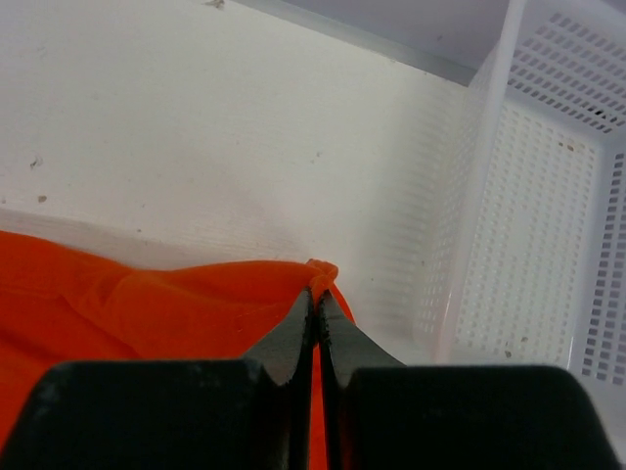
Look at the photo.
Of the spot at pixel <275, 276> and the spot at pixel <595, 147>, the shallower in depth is the spot at pixel <275, 276>.
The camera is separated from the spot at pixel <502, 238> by 0.392 metres.
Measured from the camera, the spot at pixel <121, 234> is 0.298 metres away.
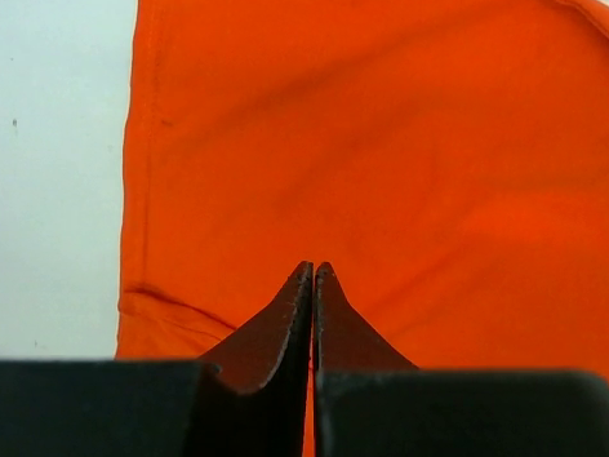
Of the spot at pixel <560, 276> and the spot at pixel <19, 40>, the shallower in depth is the spot at pixel <560, 276>.
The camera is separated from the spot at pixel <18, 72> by 0.335 metres.
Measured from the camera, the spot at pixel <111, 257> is 0.347 metres away.
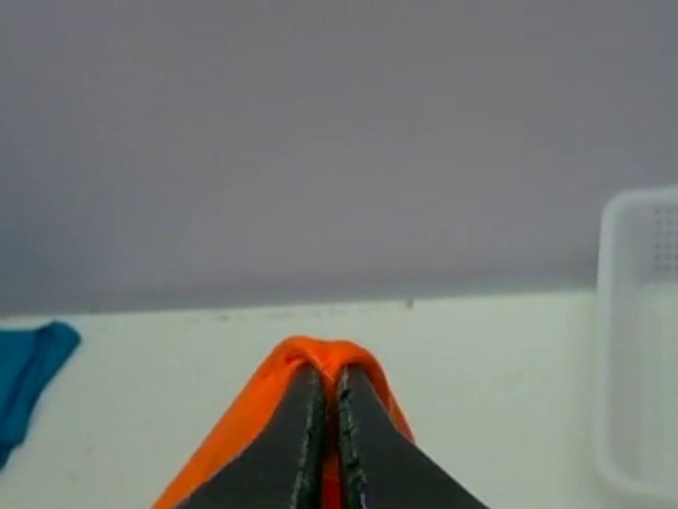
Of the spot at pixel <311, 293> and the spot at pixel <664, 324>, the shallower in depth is the spot at pixel <664, 324>.
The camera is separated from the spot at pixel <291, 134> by 0.849 metres.
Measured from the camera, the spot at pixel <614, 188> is 0.842 metres away.
